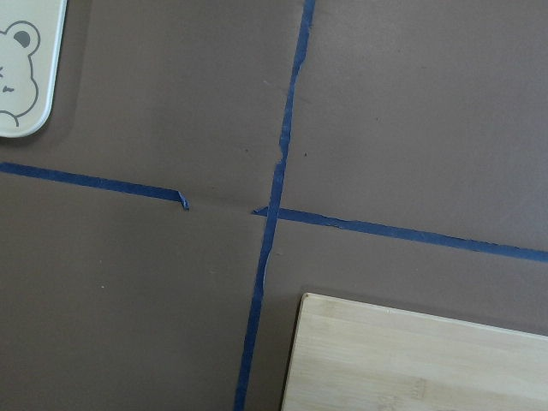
Seen from the camera, pixel (149, 275) lies at a depth of 37.0 cm.
Seen from the camera, pixel (246, 205) lies at a depth of 37.1 cm.
Seen from the camera, pixel (386, 274) lies at a depth of 36.8 cm.
Seen from the camera, pixel (131, 311) lies at a depth of 36.9 cm.
Seen from the camera, pixel (358, 253) lies at a depth of 36.9 cm.
Seen from the camera, pixel (330, 164) lies at a depth of 37.1 cm.
Pixel (466, 211) lies at roughly 37.0 cm from the camera.
